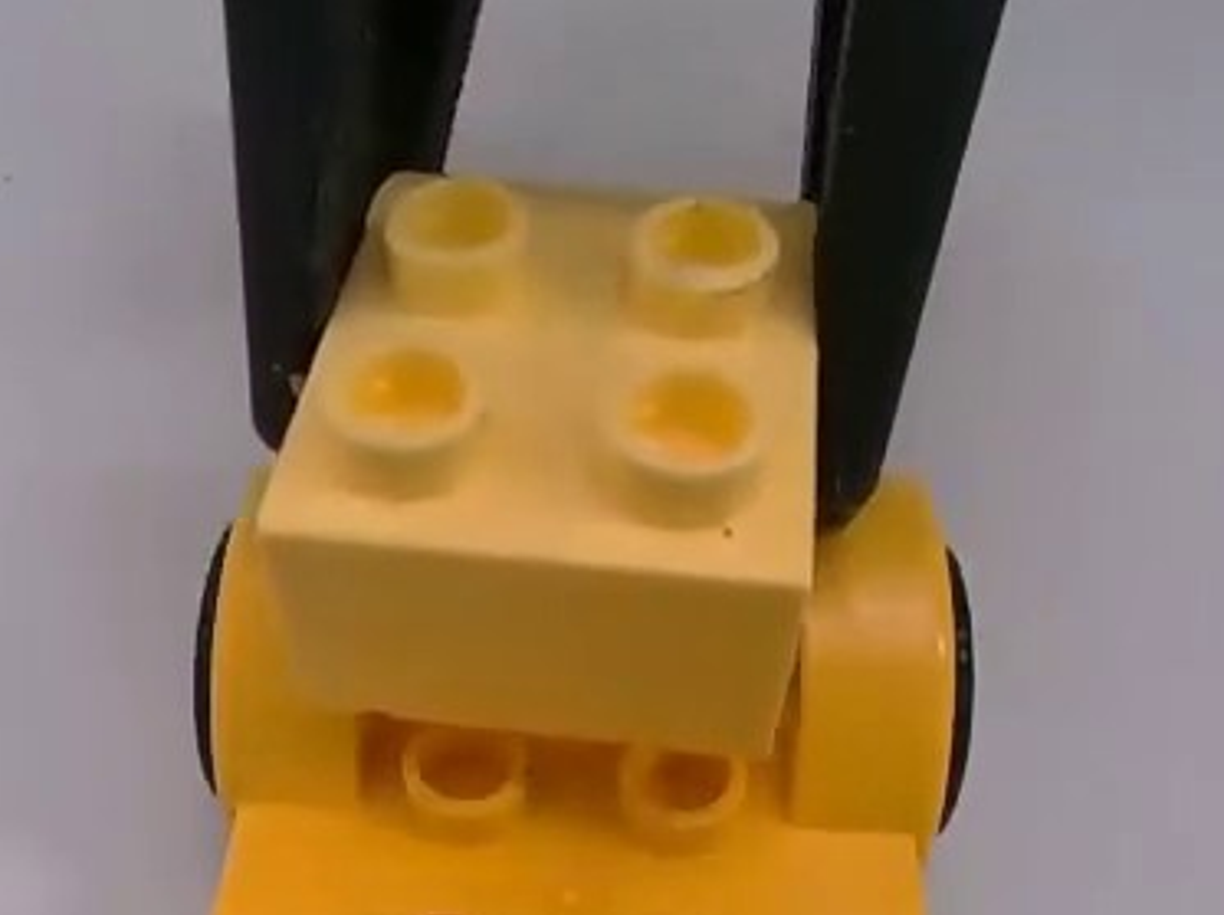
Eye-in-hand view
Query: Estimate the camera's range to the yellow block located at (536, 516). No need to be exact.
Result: 3 in.
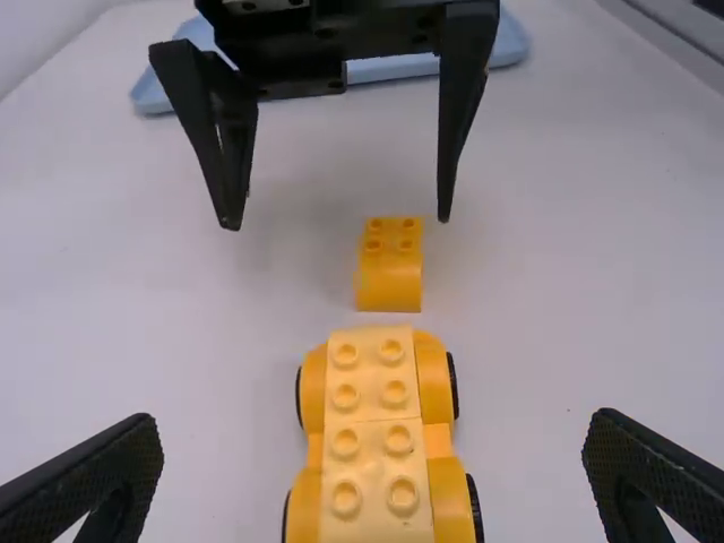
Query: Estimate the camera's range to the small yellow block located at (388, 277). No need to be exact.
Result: 8 in.
